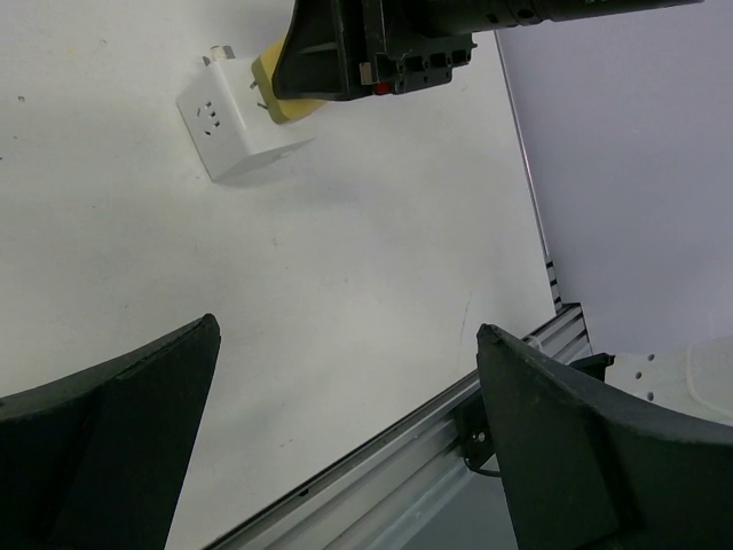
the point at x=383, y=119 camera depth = 45 centimeters
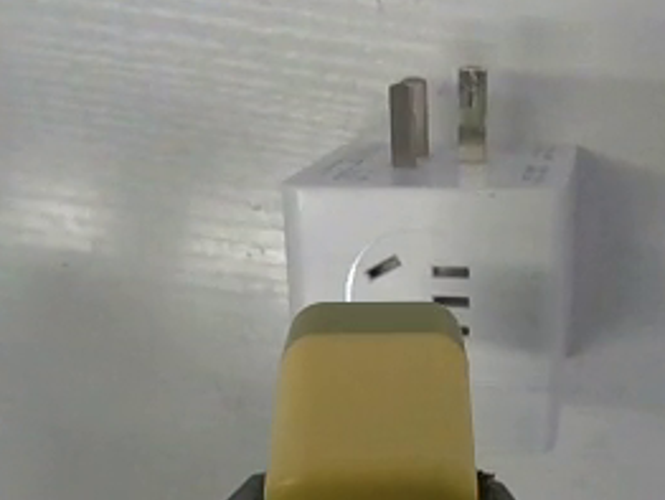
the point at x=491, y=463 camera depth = 28 centimeters
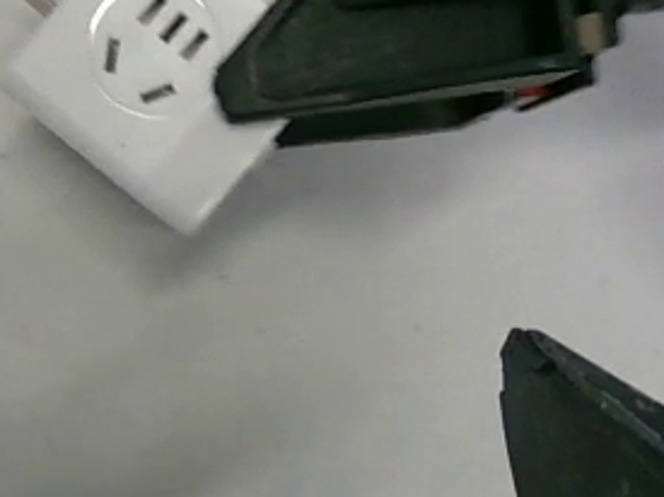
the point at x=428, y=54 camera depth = 22 centimeters
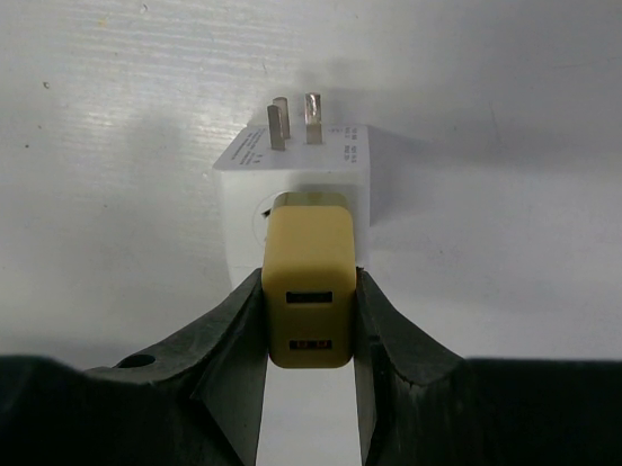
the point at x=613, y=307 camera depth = 24 centimeters
